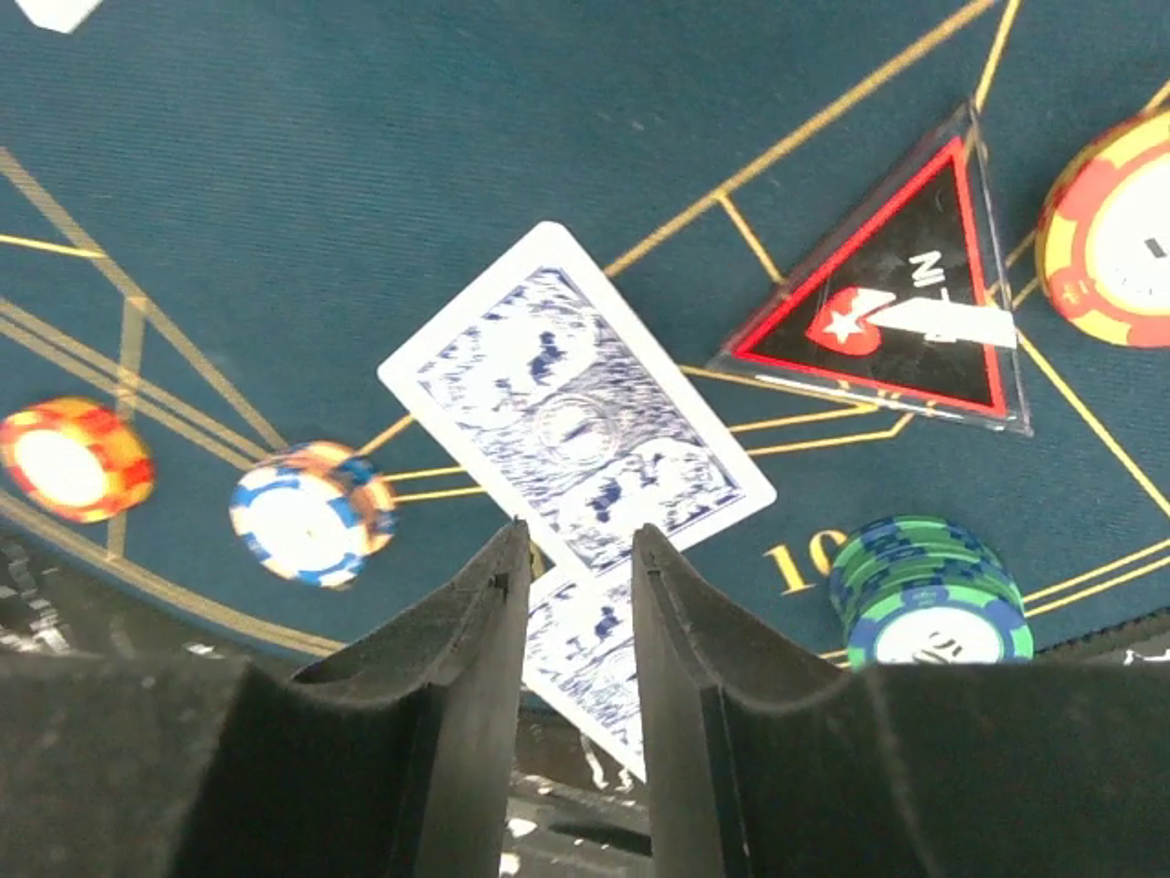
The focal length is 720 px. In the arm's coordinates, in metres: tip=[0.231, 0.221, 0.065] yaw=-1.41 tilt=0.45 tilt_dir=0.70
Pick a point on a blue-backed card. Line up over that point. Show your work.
Blue-backed card: at (538, 379)
Going straight down, the gripper lands at: (619, 450)
Gap right in the picture ≈ -0.021 m
Gap up in the picture ≈ 0.019 m
Picture right, in the arm's axes = (cos(yaw), sin(yaw)) = (cos(-1.41), sin(-1.41)) = (0.160, -0.987)
Picture up, in the arm's axes = (-sin(yaw), cos(yaw)) = (0.987, 0.160)
Move = gap right × picture right + gap up × picture up = -0.021 × (0.160, -0.987) + 0.019 × (0.987, 0.160) = (0.015, 0.024) m
New position = tip + move = (0.231, 0.221) + (0.015, 0.024) = (0.246, 0.245) m
Length of the move = √(0.015² + 0.024²) = 0.028 m
Lined up to begin with (within 0.02 m)? 0.028 ≥ 0.02, so no
